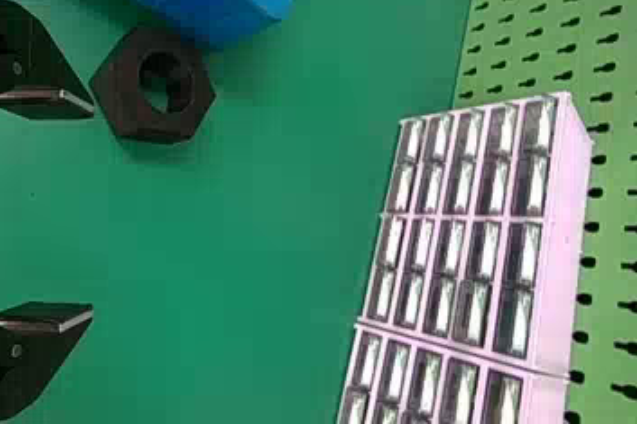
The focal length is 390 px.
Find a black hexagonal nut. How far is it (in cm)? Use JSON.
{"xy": [152, 53], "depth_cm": 31.2}
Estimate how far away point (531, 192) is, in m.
0.449
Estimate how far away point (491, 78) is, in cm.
70.3
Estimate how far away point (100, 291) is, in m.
0.334
